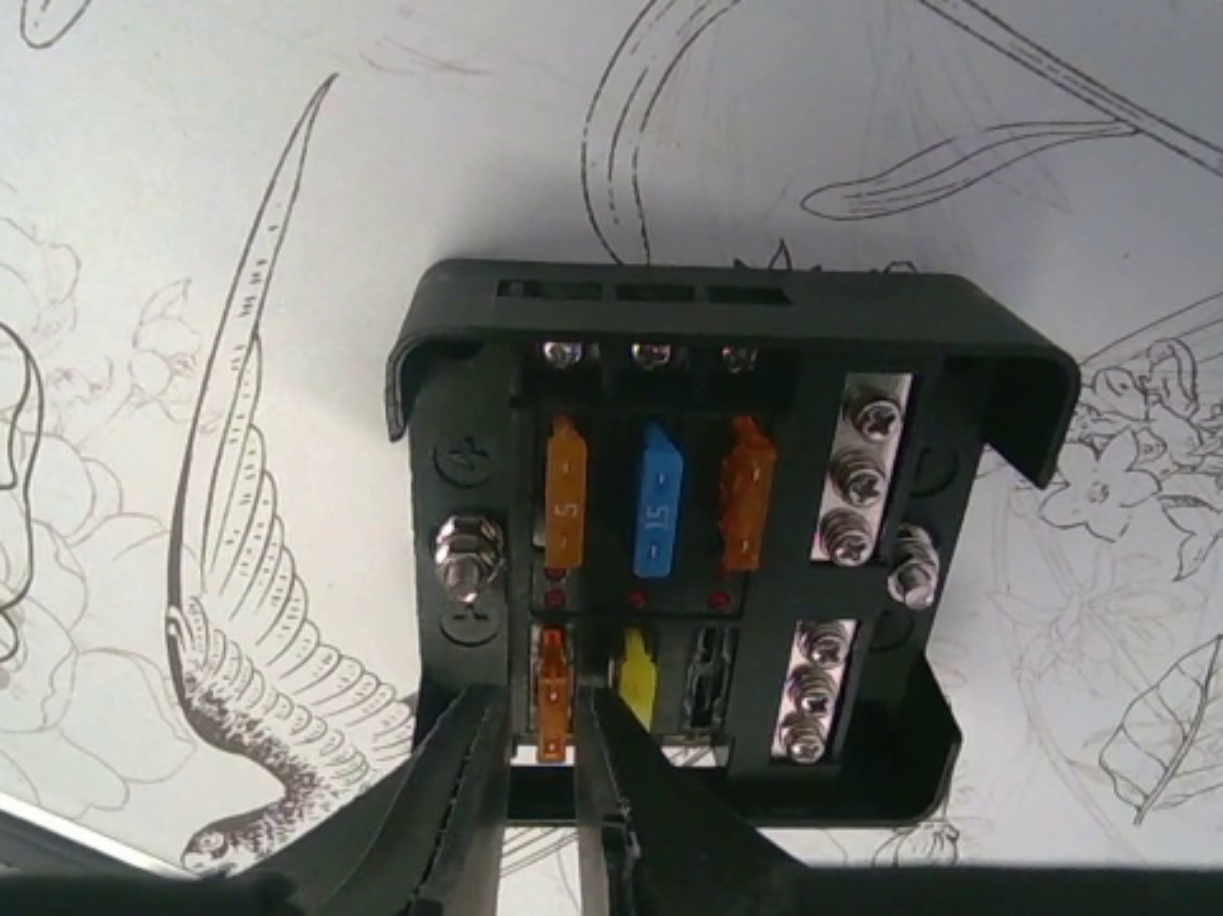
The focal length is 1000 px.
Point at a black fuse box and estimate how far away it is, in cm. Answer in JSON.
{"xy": [691, 480], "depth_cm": 13.9}
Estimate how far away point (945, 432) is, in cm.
14.0
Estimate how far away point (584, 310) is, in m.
0.12
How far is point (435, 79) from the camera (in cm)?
13.5
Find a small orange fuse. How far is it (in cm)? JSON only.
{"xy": [747, 468], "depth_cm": 13.3}
